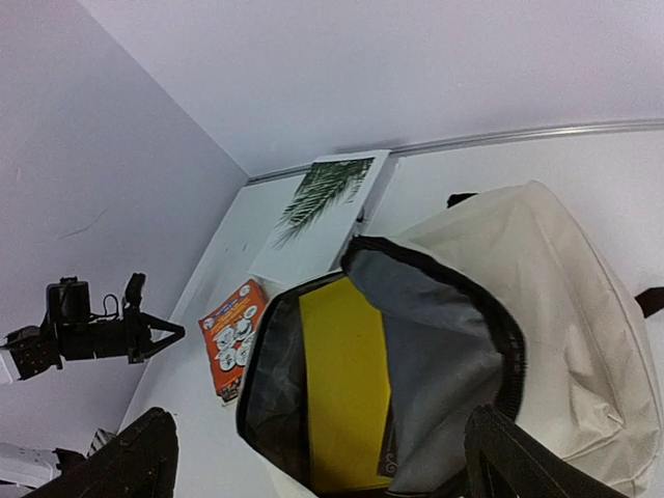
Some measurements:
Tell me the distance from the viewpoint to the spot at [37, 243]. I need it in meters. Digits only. 0.546
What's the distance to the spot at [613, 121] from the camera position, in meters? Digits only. 0.396
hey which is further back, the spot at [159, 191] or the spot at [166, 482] spot at [159, 191]
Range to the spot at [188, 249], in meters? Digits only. 0.823
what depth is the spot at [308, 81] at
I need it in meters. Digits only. 0.605
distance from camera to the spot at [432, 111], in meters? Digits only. 0.562
